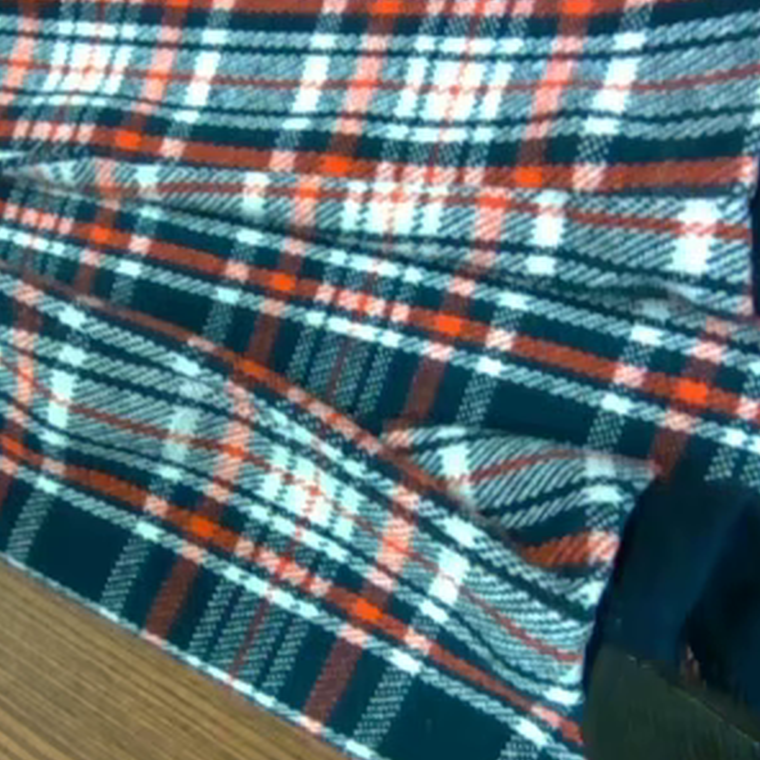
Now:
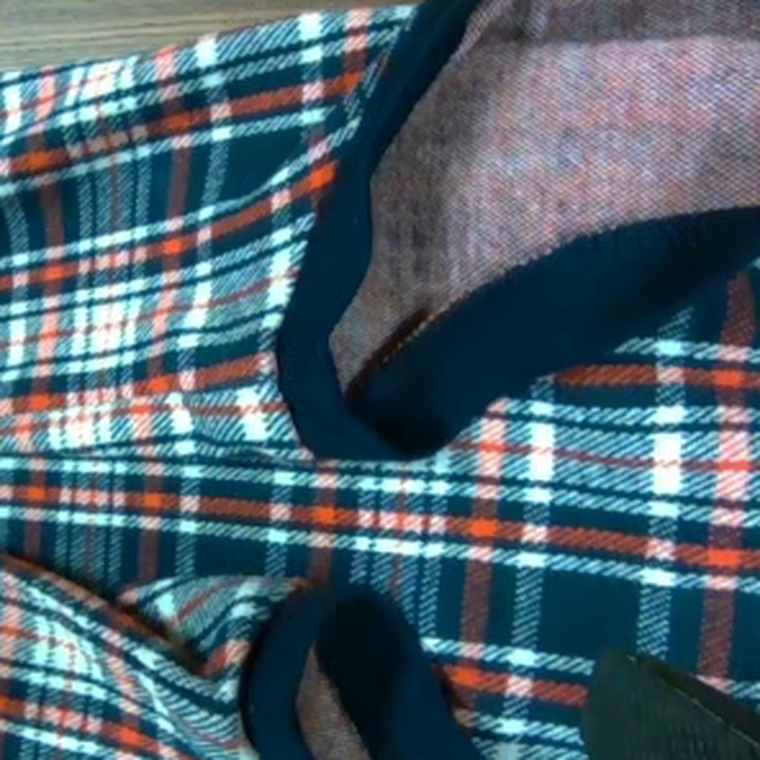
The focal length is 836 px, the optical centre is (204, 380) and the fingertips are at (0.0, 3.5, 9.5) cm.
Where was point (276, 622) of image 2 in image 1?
[641, 516]
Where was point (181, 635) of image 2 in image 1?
[471, 500]
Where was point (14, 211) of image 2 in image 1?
out of view
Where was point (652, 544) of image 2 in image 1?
out of view
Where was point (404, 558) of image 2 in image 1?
out of view
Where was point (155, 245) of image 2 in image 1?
out of view
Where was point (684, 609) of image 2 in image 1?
out of view
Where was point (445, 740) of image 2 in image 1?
out of view
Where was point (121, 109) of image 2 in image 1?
out of view
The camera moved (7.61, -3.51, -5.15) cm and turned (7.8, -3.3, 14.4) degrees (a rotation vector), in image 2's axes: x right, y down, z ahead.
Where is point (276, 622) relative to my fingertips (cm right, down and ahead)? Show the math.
In image 1: (641, 516)
Lens distortion: small
Corrected for the turn = (641, 516) rotated by (-7.8, 3.3, -14.4) degrees = (751, 514)
Shift in x = 751 - 276 = 475 px
Pixels from centre = 751 - 204 = 547 px
Depth = (focal length * move right - pixels from centre * move ahead) / shift = (836 * 7.61 - 547 * (-5.15)) / 475 = (6361.96 - (-2817.05)) / 475 = 9179.01 / 475 = 19.3 cm
Right of the camera = (x - centre x) * depth / focal length = (276 - 204) * 19.3 / 836 = 1.7 cm
Down from the camera = (y - centre y) * depth / focal length = (622 - 380) * 19.3 / 836 = 5.6 cm
From the fingertips = (right, down, depth) - fingertips = (1.7, 5.6, 19.3) - (0.0, 3.5, 9.5) = (1.7, 2.1, 9.8) cm
If I closed now, would that point be between the fingertips? no
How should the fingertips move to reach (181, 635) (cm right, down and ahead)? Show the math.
In image 1: (471, 500)
Lens distortion: small
Corrected for the turn = (471, 500) rotated by (-7.8, 3.3, -14.4) degrees = (569, 541)
Shift in x = 569 - 181 = 388 px
Pixels from centre = 569 - 204 = 365 px
Depth = (focal length * move right - pixels from centre * move ahead) / shift = (836 * 7.61 - 365 * (-5.15)) / 388 = (6361.96 - (-1879.75)) / 388 = 8241.71 / 388 = 21.2 cm
Right of the camera = (x - centre x) * depth / focal length = (181 - 204) * 21.2 / 836 = -0.6 cm
Down from the camera = (y - centre y) * depth / focal length = (635 - 380) * 21.2 / 836 = 6.5 cm
From the fingertips = (right, down, depth) - fingertips = (-0.6, 6.5, 21.2) - (0.0, 3.5, 9.5) = (-0.6, 3.0, 11.7) cm
If I closed now, would that point be between the fingertips? no
